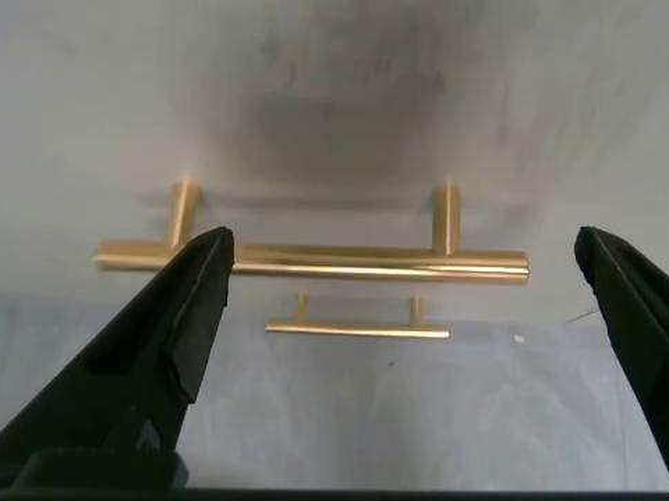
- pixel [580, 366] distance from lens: 54.0 cm
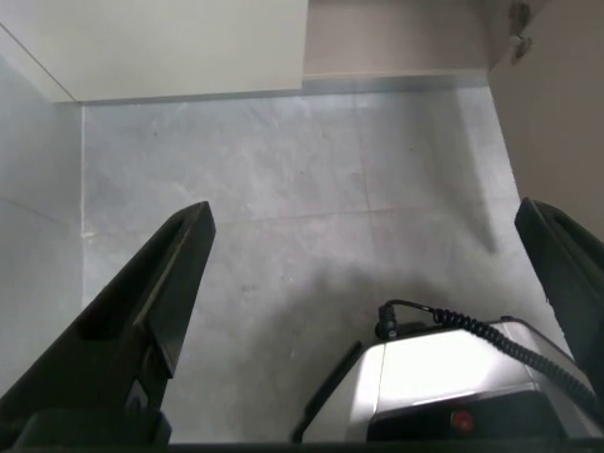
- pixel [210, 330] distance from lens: 78.2 cm
